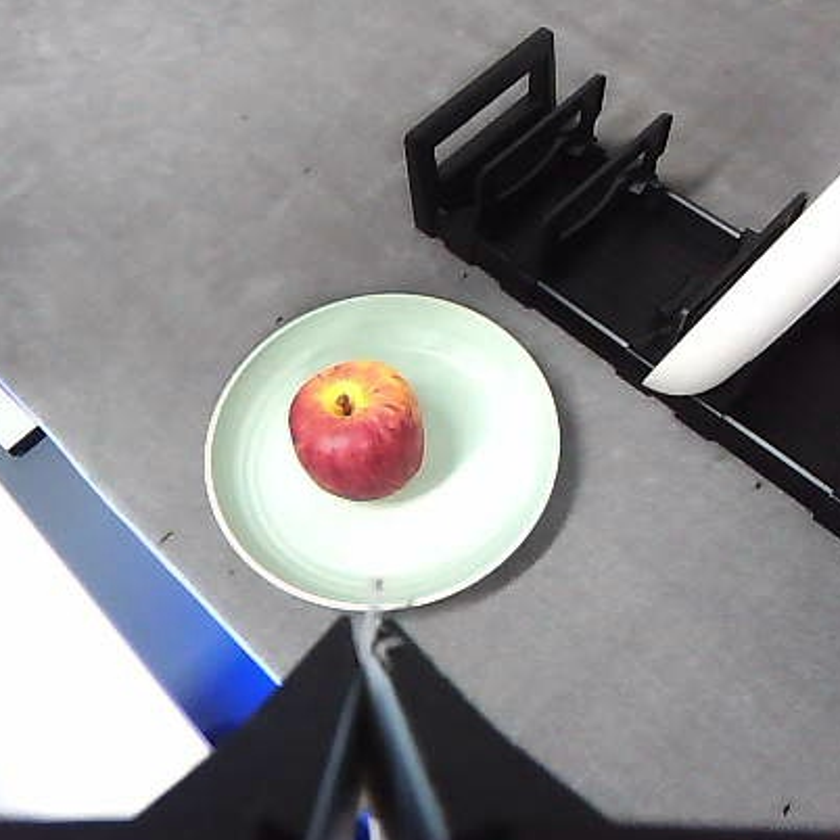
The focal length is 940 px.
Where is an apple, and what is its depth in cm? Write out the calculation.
Pixel: (358, 431)
Edges: (341, 365), (374, 499)
Size in the image = √((374 - 341)² + (499 - 365)²) = 138 px
Physical size ≈ 7.3 cm
Depth = focal length · physical size / size in the image = 940 · 7.3 / 138 = 49.7 cm
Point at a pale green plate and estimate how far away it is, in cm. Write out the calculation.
Pixel: (404, 550)
Edges: (207, 452), (558, 452)
Size in the image = 558 - 207 = 351 px
Physical size ≈ 19.7 cm
Depth = focal length · physical size / size in the image = 940 · 19.7 / 351 = 52.8 cm
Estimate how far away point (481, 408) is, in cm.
54.7
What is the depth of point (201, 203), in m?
0.65
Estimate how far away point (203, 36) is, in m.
0.73
